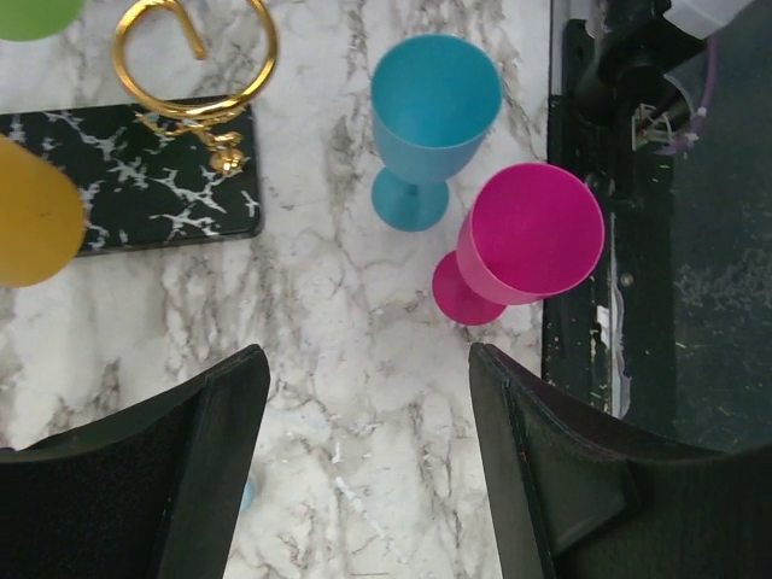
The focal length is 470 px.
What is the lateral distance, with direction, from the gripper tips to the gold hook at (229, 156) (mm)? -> 137 mm to the left, approximately.
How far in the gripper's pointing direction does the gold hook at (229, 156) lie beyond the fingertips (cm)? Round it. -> Roughly 29 cm.
